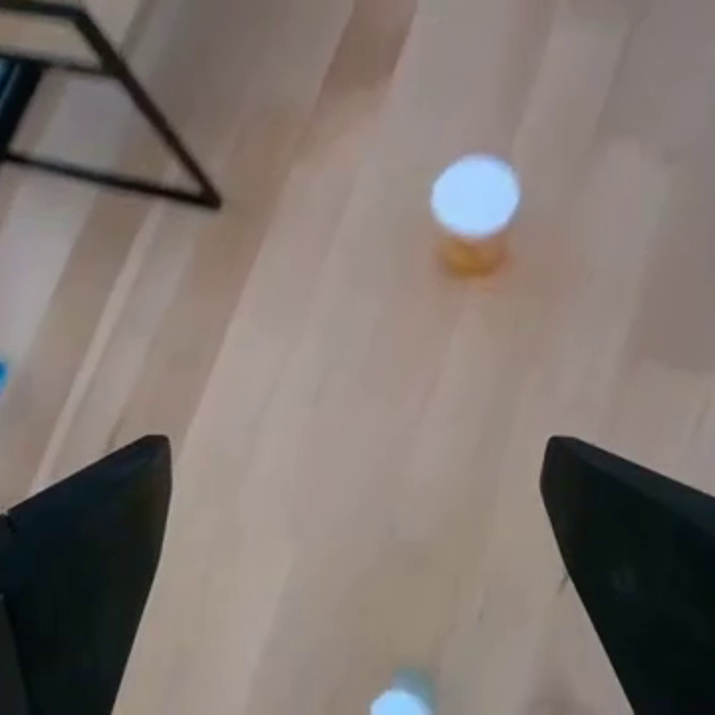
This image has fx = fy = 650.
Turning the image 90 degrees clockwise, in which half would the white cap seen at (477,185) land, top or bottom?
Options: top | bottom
bottom
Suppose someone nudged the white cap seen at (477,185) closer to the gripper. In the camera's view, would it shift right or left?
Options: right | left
left
